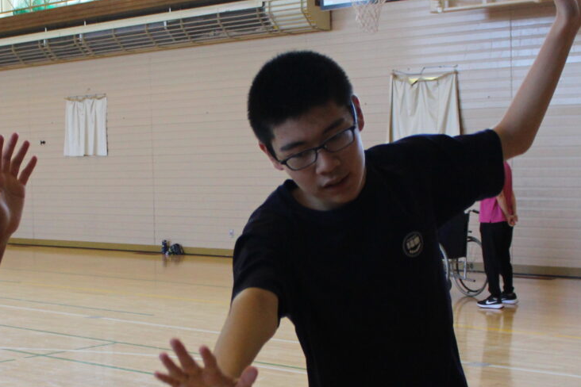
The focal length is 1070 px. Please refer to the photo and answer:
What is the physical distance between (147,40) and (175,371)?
15789mm

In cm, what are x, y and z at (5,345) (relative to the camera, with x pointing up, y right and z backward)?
(-134, -252, -924)

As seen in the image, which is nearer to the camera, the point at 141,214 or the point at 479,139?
the point at 479,139

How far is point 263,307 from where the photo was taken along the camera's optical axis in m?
2.18

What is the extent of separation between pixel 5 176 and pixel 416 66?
12370mm

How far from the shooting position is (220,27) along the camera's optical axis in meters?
16.1

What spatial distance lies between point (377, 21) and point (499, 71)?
1.80 meters

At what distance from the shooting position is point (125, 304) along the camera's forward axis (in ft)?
38.1

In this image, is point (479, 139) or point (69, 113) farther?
point (69, 113)

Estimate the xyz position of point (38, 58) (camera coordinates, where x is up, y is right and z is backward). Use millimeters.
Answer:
(2429, -4511, -19034)

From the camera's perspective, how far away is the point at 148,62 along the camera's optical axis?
57.8 feet

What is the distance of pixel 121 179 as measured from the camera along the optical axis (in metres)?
18.1

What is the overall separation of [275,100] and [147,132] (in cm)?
1567

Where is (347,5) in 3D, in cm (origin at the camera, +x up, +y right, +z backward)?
(220, 64, -1296)

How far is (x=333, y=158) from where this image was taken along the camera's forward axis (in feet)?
7.33

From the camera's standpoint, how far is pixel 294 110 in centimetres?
223

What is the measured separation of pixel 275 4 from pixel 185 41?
2.14 meters

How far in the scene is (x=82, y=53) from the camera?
18248mm

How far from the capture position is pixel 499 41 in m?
13.8

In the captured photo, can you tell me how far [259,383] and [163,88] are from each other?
1042cm
